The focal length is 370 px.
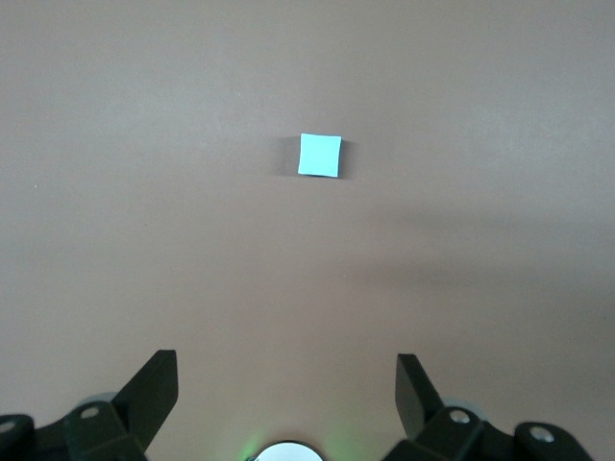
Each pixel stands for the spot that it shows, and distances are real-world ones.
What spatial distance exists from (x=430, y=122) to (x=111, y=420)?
23.54 inches

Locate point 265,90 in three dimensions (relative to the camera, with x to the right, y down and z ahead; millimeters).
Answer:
(-71, -229, 592)

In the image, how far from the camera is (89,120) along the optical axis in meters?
0.606

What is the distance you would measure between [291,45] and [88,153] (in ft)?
1.237

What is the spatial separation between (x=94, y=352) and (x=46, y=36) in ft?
1.771

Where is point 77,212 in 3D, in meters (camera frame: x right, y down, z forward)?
(-0.399, -0.038, 0.633)

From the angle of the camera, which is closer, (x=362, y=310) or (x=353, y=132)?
(x=353, y=132)

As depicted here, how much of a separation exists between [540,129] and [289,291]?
1.602 ft

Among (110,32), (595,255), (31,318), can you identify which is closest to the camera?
(110,32)

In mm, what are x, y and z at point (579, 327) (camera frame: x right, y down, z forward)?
(470, 161, 644)

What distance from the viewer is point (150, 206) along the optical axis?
2.062ft

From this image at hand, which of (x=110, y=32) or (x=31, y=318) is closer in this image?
(x=110, y=32)

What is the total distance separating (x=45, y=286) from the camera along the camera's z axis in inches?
25.89

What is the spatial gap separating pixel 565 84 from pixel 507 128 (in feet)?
0.352

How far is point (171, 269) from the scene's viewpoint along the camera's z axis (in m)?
0.647

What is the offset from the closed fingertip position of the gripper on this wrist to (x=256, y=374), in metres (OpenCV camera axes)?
(-0.089, 0.192, 0.512)

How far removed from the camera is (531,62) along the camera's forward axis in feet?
1.885

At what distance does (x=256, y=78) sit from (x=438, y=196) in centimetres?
35.2

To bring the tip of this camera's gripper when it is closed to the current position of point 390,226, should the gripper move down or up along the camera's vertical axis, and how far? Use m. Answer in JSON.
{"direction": "up", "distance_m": 0.076}

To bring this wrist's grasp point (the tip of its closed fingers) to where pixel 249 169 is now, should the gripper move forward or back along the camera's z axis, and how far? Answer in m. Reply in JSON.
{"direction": "forward", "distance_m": 0.450}

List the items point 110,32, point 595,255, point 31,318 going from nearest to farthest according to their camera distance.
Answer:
point 110,32 → point 595,255 → point 31,318

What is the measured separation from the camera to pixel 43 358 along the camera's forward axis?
26.83 inches

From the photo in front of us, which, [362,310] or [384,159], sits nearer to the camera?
[384,159]

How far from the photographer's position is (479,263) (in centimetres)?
63.1

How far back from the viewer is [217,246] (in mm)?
638

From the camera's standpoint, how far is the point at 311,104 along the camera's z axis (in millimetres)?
594

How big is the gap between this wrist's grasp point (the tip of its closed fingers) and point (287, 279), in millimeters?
482
